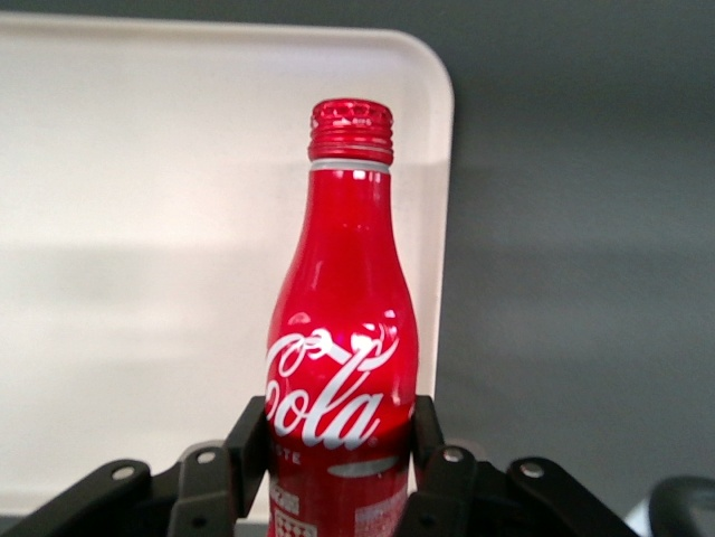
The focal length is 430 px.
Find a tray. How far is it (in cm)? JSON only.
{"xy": [154, 137], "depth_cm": 22.9}
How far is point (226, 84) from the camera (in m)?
0.226
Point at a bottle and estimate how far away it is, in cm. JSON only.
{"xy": [341, 358], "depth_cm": 12.1}
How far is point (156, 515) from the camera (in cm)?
7.9
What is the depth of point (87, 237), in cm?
23.6
